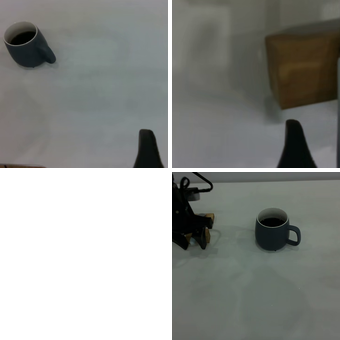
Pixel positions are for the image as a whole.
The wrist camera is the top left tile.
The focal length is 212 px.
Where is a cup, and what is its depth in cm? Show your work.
Position in the image: (26, 45)
Endpoints: (11, 56), (44, 37)
Span in pixels = √((44 − 11)² + (56 − 37)²) = 38 px
True span ≈ 9.4 cm
Depth = focal length × true span / span in pixels = 212 × 9.4 / 38 = 52.4 cm
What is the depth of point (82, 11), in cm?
66.9
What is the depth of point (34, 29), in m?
0.53
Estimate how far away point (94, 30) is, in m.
0.63
